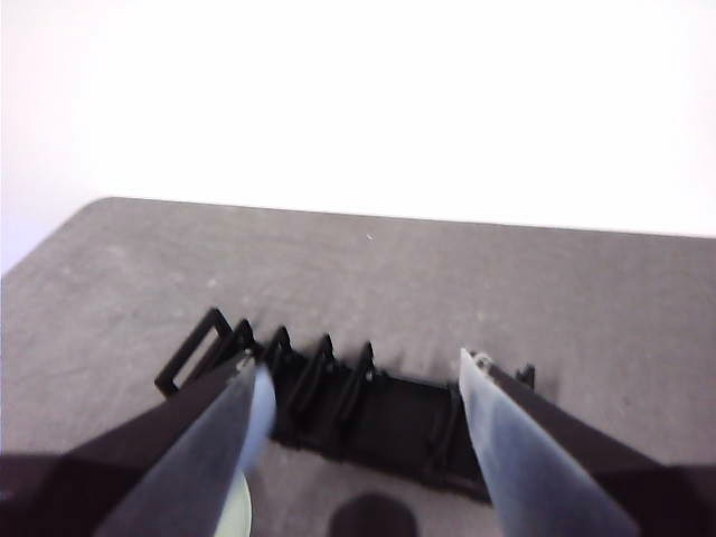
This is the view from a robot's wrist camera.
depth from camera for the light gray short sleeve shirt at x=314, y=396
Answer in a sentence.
I'd need a view that shows the light gray short sleeve shirt, and this one doesn't.
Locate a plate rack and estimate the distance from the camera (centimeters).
x=337, y=397, 58.6cm
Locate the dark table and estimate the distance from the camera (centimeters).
x=582, y=326, 61.5cm
